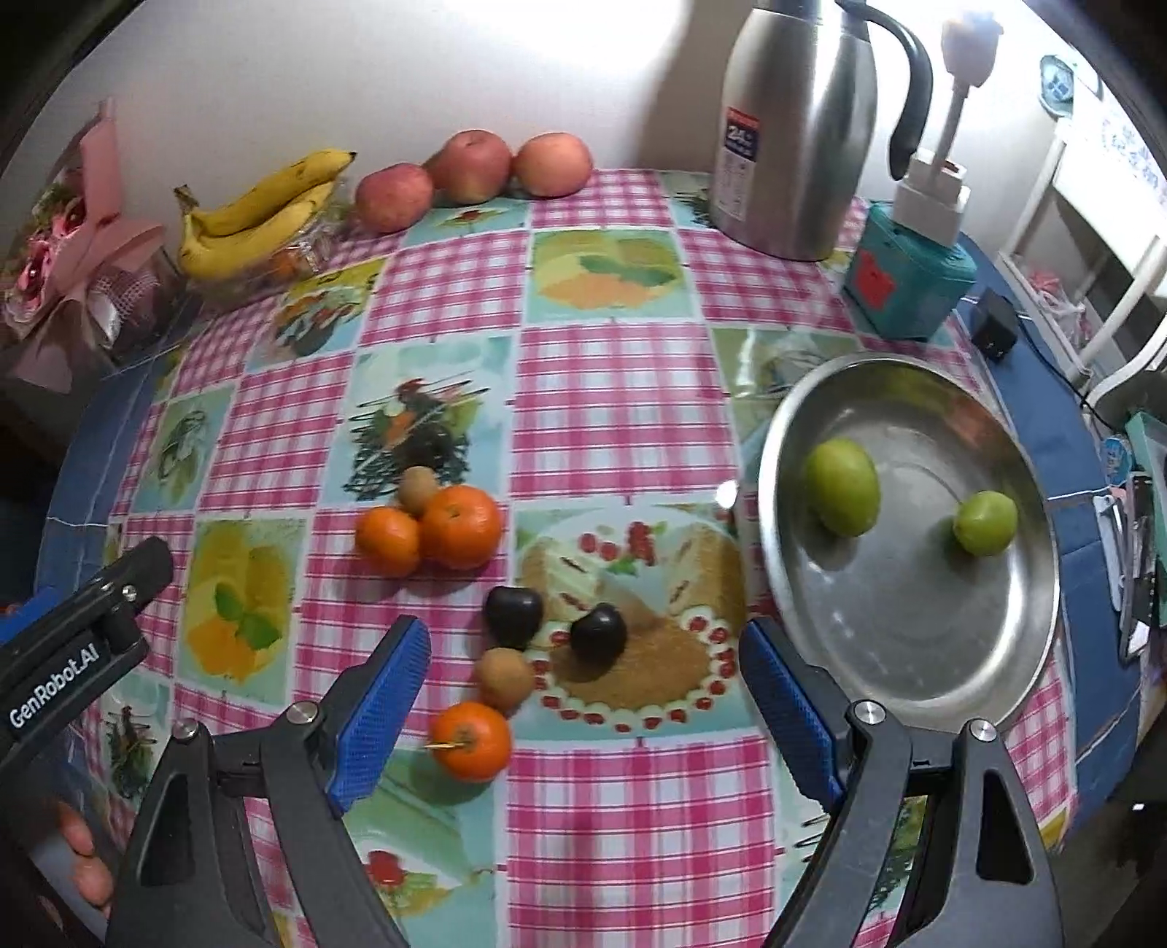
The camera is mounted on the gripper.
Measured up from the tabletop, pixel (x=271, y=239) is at 5.6 cm.
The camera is 21.2 cm above the tabletop.
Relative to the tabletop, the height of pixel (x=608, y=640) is 1.8 cm.
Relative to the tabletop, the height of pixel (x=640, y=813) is 0.0 cm.
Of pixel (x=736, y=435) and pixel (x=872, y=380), pixel (x=872, y=380) is higher.
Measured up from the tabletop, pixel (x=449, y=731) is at 2.9 cm.
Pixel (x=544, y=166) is 3.7 cm above the tabletop.
